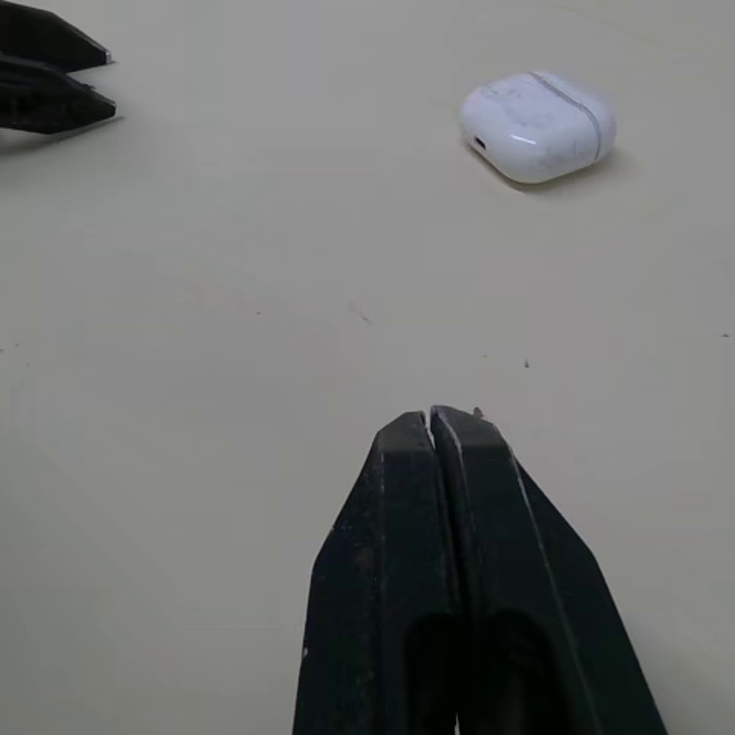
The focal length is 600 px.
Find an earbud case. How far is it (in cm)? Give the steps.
Position in the image: (536, 127)
Endpoints: (471, 149), (603, 103)
Apparent span = sqrt((603 - 471)^2 + (149 - 103)^2) = 140 px
True span ≈ 5.0 cm
Depth = focal length * true span / apparent span = 600 * 5.0 / 140 = 21.4 cm
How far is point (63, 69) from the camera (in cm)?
30.1
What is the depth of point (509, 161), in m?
0.215
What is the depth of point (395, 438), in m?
0.081
